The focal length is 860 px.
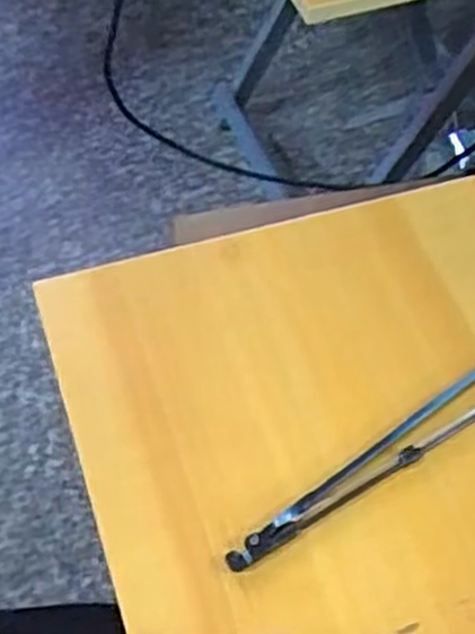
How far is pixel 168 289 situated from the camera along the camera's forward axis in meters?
0.401

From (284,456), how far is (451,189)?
17.3 centimetres

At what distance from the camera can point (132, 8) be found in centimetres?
132.7

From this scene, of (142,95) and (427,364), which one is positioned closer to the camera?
(427,364)

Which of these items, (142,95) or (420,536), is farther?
(142,95)

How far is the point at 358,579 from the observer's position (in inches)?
12.56

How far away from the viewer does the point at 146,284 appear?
0.403 meters

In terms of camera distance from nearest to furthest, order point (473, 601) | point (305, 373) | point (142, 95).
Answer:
point (473, 601) → point (305, 373) → point (142, 95)

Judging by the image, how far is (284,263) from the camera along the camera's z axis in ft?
1.331

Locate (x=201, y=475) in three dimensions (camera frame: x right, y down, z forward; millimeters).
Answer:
(-14, 63, 343)

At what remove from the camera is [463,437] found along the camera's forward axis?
35.1 cm

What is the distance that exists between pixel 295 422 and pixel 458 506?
0.075m

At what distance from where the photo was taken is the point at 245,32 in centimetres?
127.1

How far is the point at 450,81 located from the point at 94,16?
67.2cm

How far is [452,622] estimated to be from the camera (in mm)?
310

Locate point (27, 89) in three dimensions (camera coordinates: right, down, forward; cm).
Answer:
(-29.1, -31.6, 122.9)

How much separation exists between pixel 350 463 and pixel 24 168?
35.12 inches

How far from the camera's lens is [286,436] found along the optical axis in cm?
35.4

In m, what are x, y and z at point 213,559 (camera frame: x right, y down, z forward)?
(-0.009, 0.091, 0.320)

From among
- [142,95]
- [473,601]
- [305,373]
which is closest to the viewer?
[473,601]

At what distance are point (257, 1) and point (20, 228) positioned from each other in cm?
53.8

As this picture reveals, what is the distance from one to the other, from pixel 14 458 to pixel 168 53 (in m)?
0.641

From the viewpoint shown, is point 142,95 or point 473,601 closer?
point 473,601
